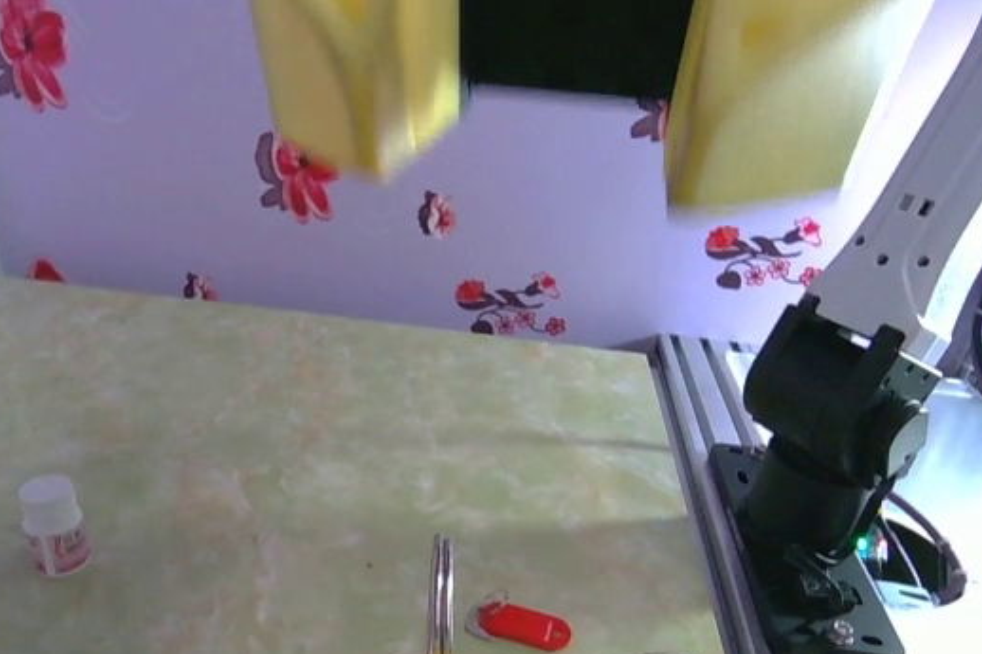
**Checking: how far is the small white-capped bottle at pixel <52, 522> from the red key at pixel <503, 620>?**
24.2 centimeters.

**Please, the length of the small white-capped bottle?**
5.5 centimeters.

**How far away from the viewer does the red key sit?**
39.6 centimeters.

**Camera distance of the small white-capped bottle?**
38.7 centimeters.

